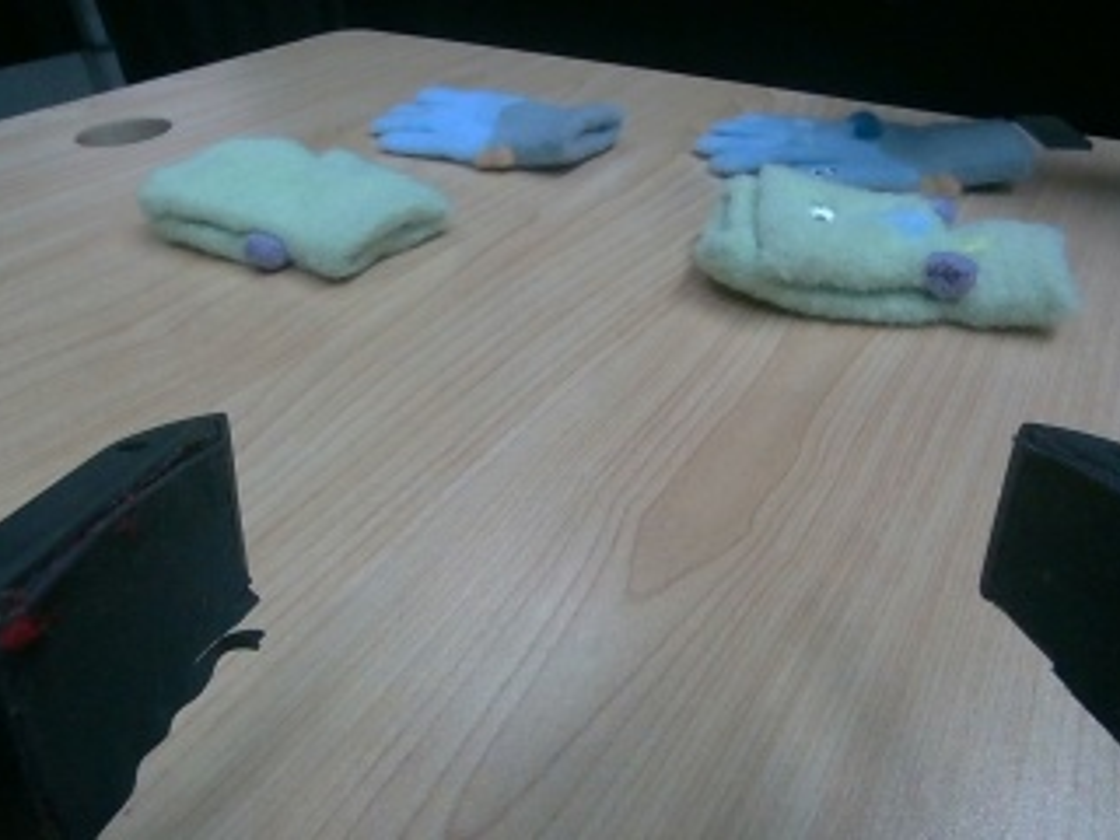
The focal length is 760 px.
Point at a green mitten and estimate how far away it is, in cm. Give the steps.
Pixel: (845, 253)
Opposite edges: (709, 223), (1076, 299)
Span in the image = √((1076 − 709)² + (299 − 223)²) = 375 px
True span ≈ 11.3 cm
Depth = focal length × true span ÷ span in the image = 760 × 11.3 ÷ 375 = 22.9 cm
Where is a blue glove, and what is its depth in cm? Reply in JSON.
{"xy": [488, 131], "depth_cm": 36.2}
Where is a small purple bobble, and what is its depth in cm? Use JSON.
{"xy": [953, 271], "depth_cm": 22.9}
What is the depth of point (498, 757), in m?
0.131
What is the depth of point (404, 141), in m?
0.366
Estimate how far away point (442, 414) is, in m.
0.207
